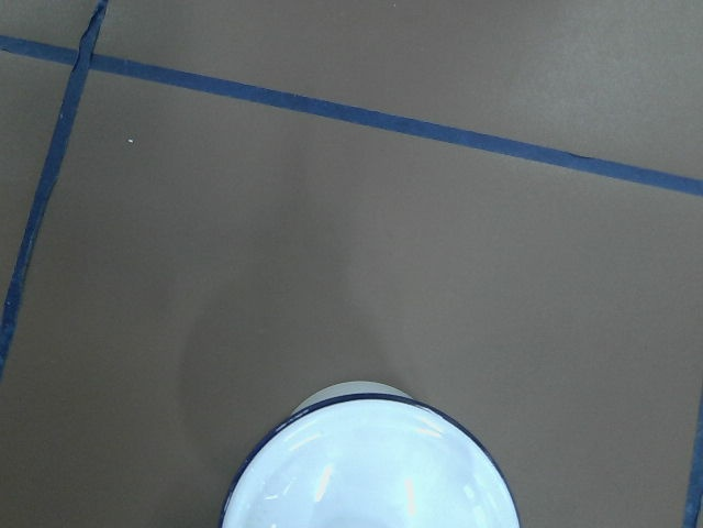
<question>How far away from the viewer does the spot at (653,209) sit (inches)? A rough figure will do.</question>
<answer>12 inches.</answer>
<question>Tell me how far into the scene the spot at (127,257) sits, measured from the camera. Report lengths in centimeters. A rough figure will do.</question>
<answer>29 centimeters.</answer>
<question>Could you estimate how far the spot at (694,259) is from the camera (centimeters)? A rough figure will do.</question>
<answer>30 centimeters.</answer>
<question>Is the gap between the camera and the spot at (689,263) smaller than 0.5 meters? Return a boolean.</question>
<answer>True</answer>
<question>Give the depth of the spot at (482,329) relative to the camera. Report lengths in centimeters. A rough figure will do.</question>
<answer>29 centimeters.</answer>
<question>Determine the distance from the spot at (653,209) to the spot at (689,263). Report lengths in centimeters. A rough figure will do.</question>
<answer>4 centimeters.</answer>
